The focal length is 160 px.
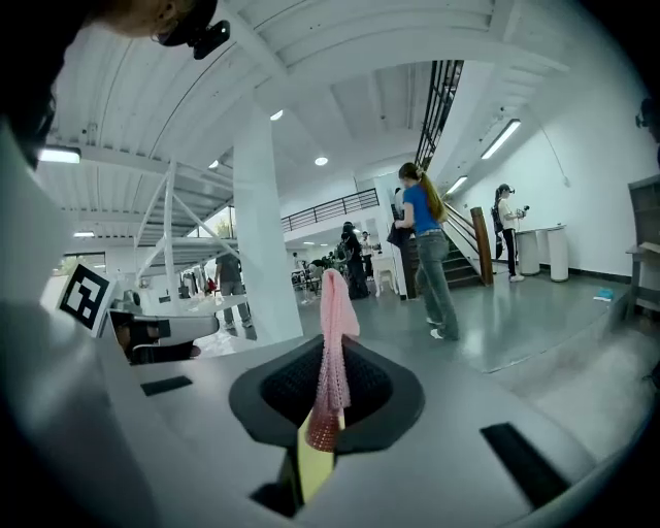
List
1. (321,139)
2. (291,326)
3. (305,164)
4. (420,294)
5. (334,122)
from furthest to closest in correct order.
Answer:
(305,164), (321,139), (334,122), (420,294), (291,326)

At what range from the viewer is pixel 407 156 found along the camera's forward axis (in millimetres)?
4924

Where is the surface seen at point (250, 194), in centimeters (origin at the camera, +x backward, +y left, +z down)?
(-92.3, 53.9, -42.7)

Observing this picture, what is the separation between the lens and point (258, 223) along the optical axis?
928 mm

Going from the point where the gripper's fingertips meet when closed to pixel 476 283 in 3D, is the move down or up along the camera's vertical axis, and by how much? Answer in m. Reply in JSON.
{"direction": "down", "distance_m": 0.337}

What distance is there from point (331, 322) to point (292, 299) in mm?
1038

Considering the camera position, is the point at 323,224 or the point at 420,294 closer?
the point at 420,294

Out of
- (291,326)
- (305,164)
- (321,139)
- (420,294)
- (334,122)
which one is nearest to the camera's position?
(291,326)

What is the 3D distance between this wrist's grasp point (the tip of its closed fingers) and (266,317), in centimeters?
95.2

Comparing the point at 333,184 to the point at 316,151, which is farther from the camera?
the point at 333,184

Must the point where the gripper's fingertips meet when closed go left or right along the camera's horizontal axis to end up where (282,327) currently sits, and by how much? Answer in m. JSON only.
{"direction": "left", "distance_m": 0.320}

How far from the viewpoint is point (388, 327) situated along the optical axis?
5.501ft

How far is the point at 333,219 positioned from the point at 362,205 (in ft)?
4.24

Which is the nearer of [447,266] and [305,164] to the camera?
[447,266]

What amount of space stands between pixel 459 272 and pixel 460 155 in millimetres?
2160

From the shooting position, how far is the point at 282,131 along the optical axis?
153.88 inches

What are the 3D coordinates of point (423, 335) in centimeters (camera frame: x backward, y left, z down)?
(-130.7, -89.2, 74.9)

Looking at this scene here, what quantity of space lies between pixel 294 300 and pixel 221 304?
489 mm

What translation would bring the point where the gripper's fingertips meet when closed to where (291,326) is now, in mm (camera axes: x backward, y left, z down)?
(-912, 273, 416)

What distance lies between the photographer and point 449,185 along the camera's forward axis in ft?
10.93

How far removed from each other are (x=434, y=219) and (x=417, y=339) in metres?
1.10

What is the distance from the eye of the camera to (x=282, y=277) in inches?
40.73

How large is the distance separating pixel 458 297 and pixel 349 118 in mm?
5509

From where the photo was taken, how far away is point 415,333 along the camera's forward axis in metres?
1.39

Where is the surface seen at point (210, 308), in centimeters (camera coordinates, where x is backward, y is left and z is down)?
(-75.0, 69.8, 28.9)

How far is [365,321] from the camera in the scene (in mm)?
2000

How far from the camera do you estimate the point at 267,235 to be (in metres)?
0.98
